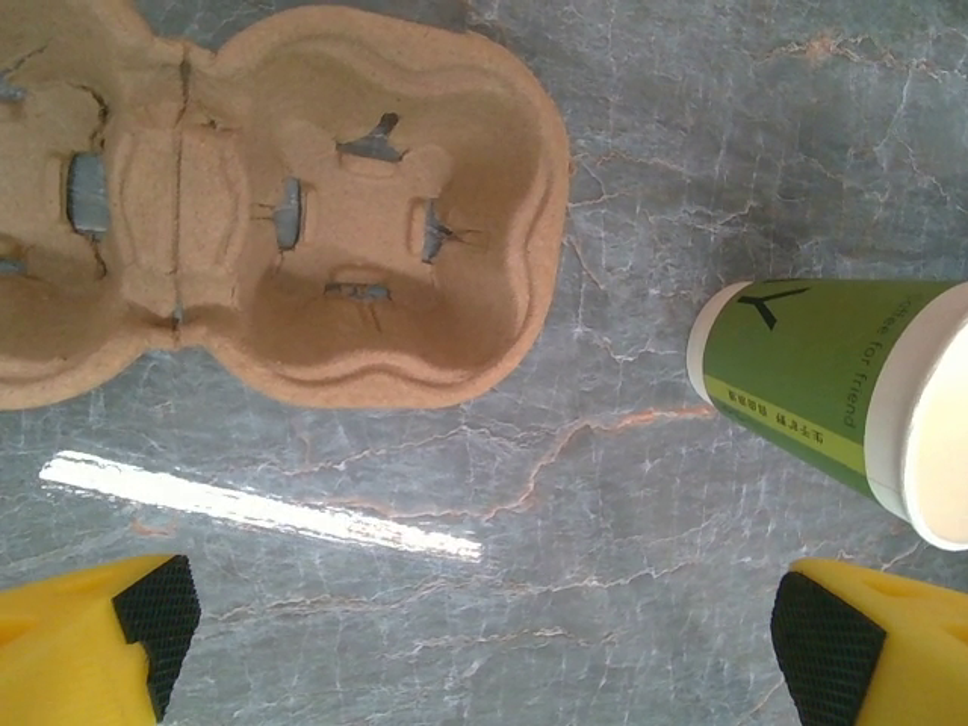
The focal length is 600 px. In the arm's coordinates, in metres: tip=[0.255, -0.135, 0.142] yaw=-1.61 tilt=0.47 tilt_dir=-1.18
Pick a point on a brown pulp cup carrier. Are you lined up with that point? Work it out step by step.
Brown pulp cup carrier: pixel (289, 198)
Spot straight below the gripper: (357, 414)
Error right in the picture ≈ -0.007 m
Error up in the picture ≈ 0.061 m
Picture right, in the arm's axes = (cos(yaw), sin(yaw)) = (cos(-1.61), sin(-1.61)) = (-0.039, -0.999)
Picture up, in the arm's axes = (-sin(yaw), cos(yaw)) = (0.999, -0.039)
Move = error right · picture right + error up · picture up = -0.007 · (-0.039, -0.999) + 0.061 · (0.999, -0.039) = (0.061, 0.005) m
Goal = tip + move = (0.255, -0.135) + (0.061, 0.005) = (0.316, -0.130) m
Length of the move = √(0.061² + 0.005²) = 0.061 m
Lined up (within 0.02 m)? 0.061 ≥ 0.02, so no
